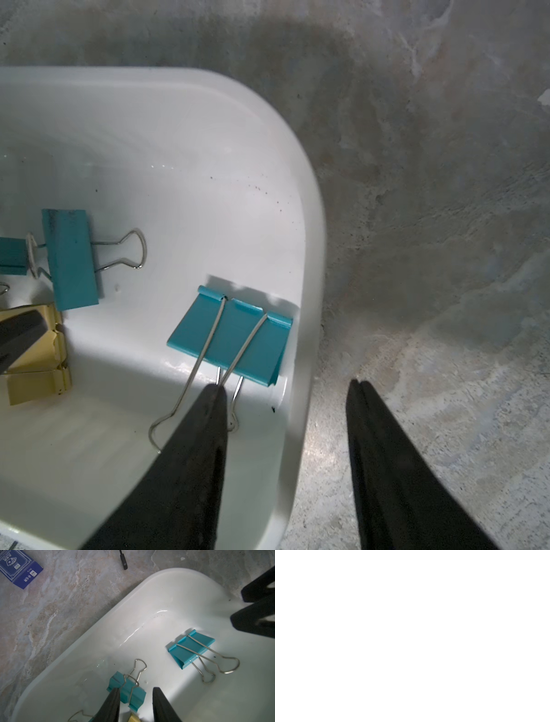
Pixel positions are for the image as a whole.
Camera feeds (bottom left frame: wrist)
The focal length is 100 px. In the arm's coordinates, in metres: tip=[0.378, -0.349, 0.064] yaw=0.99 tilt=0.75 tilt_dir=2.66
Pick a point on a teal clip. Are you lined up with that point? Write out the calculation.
Teal clip: pixel (126, 691)
Going straight down, the gripper lands at: (138, 684)
Gap right in the picture ≈ -0.015 m
Gap up in the picture ≈ -0.006 m
Picture right, in the arm's axes = (cos(yaw), sin(yaw)) = (cos(0.99), sin(0.99)) = (0.549, 0.836)
Picture up, in the arm's axes = (-sin(yaw), cos(yaw)) = (-0.836, 0.549)
Move = gap right × picture right + gap up × picture up = -0.015 × (0.549, 0.836) + (-0.006) × (-0.836, 0.549) = (-0.003, -0.016) m
New position = tip + move = (0.378, -0.349) + (-0.003, -0.016) = (0.375, -0.365) m
Length of the move = √((-0.003)² + (-0.016)²) = 0.016 m
Lined up (within 0.02 m)? 0.016 < 0.02, so yes
